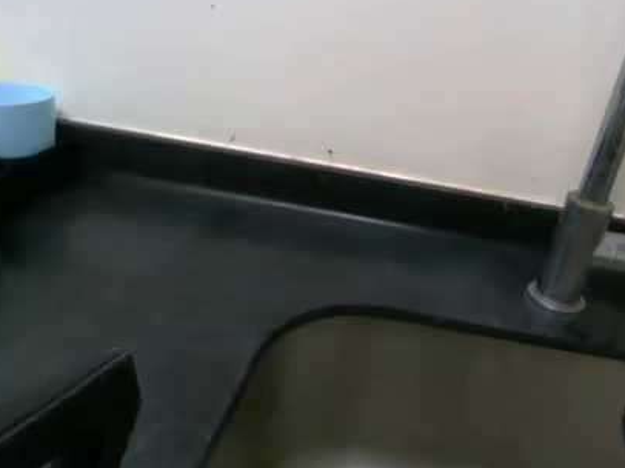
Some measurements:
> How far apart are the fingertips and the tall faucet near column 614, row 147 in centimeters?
The gap from the gripper tips to the tall faucet near column 614, row 147 is around 32.7cm.
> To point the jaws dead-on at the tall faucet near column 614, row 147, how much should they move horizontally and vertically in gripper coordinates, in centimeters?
Aligning the claw with the tall faucet near column 614, row 147 in the gripper frame takes 16.5cm to the right and 5.8cm down.
